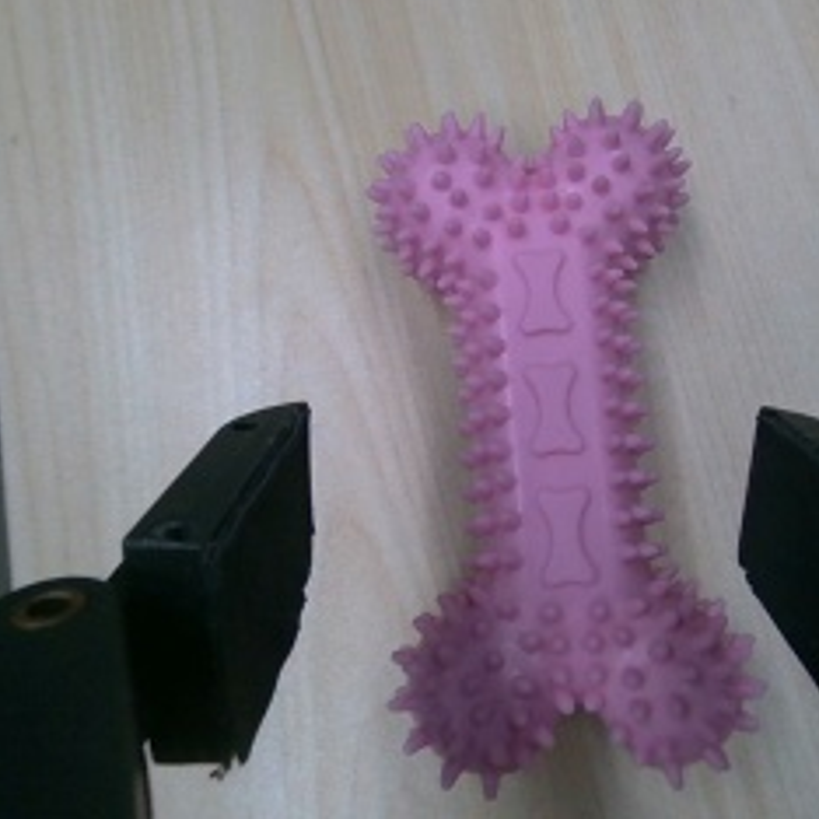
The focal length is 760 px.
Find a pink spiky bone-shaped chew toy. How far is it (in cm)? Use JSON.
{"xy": [572, 628], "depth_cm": 11.8}
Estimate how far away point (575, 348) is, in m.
0.129
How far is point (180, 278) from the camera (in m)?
0.166
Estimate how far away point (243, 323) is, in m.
0.163
